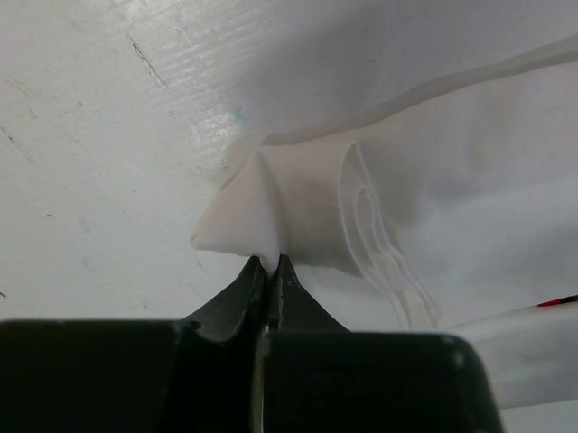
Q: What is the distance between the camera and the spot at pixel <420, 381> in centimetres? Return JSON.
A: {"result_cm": 3.1}
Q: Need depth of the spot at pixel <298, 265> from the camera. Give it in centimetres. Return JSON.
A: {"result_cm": 16.3}
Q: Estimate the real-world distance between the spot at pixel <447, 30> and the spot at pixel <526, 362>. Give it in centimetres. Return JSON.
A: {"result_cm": 20.6}
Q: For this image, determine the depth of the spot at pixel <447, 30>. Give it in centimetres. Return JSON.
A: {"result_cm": 10.3}
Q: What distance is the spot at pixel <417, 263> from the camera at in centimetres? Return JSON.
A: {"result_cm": 16.3}
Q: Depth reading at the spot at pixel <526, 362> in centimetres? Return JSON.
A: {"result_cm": 21.3}
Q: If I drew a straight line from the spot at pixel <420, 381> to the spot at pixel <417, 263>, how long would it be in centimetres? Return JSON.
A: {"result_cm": 14.1}
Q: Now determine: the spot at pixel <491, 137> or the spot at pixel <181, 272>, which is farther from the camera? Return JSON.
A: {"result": "spot at pixel <181, 272>"}
